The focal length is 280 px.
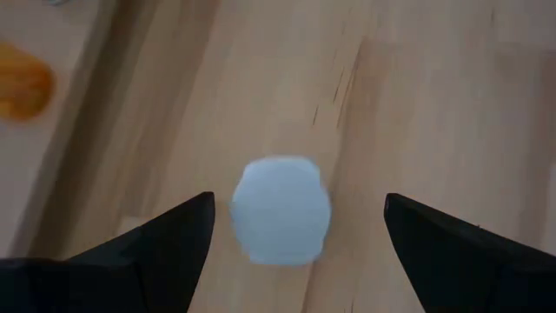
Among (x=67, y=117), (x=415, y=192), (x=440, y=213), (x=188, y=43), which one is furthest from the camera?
(x=188, y=43)

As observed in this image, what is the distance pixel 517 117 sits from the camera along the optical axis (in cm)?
19.4

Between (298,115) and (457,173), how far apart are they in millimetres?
116

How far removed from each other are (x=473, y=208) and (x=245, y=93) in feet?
0.58

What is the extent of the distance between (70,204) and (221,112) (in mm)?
125

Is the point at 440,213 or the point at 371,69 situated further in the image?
the point at 371,69

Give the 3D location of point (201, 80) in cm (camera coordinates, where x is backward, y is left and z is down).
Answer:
(-20.7, 5.7, -5.8)

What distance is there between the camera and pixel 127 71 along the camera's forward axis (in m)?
0.21

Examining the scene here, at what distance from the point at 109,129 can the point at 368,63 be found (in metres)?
0.20

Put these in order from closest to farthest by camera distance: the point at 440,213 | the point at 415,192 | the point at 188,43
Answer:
the point at 440,213 → the point at 415,192 → the point at 188,43

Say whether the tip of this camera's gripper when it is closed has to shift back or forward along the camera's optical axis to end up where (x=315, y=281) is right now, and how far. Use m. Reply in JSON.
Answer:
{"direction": "forward", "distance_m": 0.076}

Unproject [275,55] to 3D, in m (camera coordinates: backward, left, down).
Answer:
(-0.207, 0.003, -0.077)

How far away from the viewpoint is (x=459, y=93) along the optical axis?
0.20 metres

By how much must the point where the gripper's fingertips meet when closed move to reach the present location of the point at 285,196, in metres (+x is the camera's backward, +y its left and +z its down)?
(0.000, 0.008, -0.005)

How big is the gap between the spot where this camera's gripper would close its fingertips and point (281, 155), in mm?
91

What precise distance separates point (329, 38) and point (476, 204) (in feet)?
0.51

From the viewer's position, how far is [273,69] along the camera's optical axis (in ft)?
0.68

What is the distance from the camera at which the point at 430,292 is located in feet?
0.27

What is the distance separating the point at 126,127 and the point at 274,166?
0.480 ft

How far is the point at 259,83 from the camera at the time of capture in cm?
20.5

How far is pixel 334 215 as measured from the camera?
19.1 cm

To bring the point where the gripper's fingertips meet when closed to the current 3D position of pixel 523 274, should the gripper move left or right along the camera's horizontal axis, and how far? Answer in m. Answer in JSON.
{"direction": "right", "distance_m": 0.038}

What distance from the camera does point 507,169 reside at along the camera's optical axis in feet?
0.62

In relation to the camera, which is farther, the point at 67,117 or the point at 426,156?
the point at 426,156

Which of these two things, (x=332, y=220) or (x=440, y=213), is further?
(x=332, y=220)

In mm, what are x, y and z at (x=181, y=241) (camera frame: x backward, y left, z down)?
(-76, 27, 22)

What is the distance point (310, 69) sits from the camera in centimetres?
20.5
